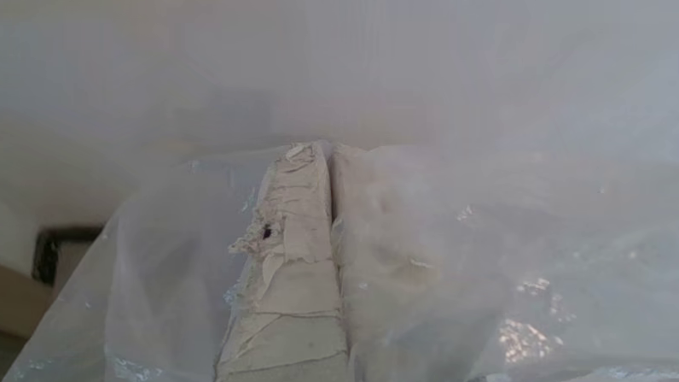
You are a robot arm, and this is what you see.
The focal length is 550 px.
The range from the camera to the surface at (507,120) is 44.6 centimeters.
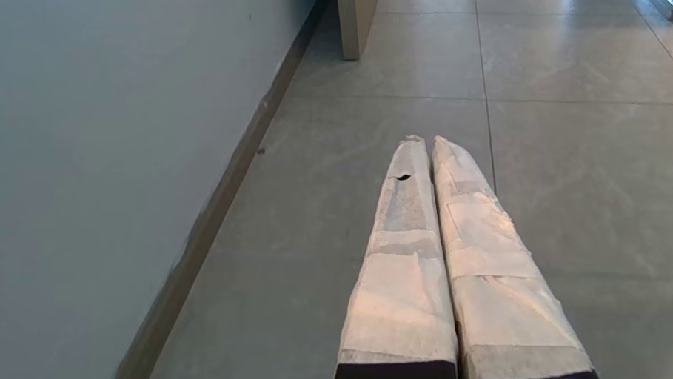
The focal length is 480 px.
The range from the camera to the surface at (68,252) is 65.9 centimeters.
